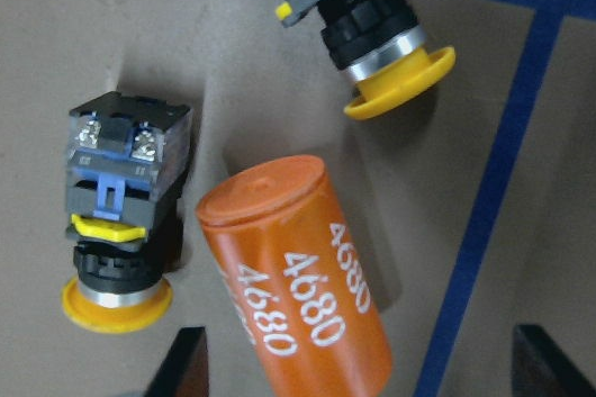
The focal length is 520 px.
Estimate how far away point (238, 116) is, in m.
0.190
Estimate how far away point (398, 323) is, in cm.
21.6
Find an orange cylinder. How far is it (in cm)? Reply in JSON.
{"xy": [272, 223], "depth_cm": 15.5}
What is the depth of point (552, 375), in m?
0.119
